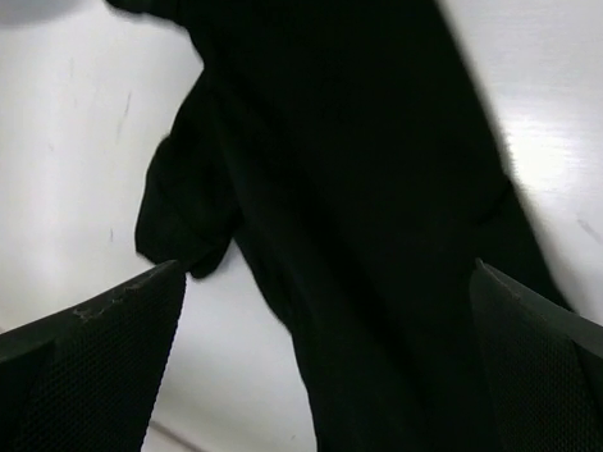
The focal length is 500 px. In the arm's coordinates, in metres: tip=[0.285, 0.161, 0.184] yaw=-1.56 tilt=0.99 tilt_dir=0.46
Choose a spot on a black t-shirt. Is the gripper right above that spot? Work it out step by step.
Black t-shirt: pixel (334, 159)
Going straight down, the gripper lands at: (496, 238)
Error right in the image ≈ -0.103 m
Error up in the image ≈ 0.047 m
Image right, in the arm's axes = (cos(yaw), sin(yaw)) = (cos(-1.56), sin(-1.56)) = (0.011, -1.000)
Image up, in the arm's axes = (-sin(yaw), cos(yaw)) = (1.000, 0.011)
Move = error right * image right + error up * image up = -0.103 * (0.011, -1.000) + 0.047 * (1.000, 0.011) = (0.046, 0.104) m
Goal = tip + move = (0.285, 0.161) + (0.046, 0.104) = (0.331, 0.265) m
Distance to move = sqrt(0.046^2 + 0.104^2) = 0.114 m
Lined up (within 0.02 m)? 0.114 >= 0.02, so no
